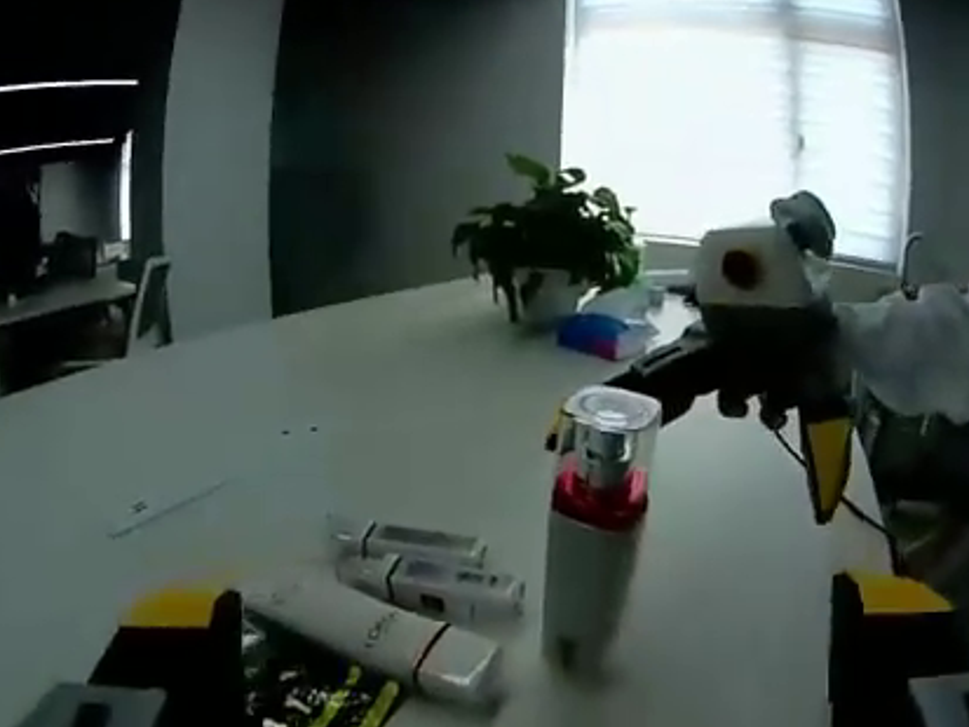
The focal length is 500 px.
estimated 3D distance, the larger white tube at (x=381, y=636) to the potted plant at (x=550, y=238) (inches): 33
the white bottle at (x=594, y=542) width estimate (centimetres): 4
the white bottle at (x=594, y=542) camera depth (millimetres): 201
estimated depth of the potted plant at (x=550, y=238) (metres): 0.98
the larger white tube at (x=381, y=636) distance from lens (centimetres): 23
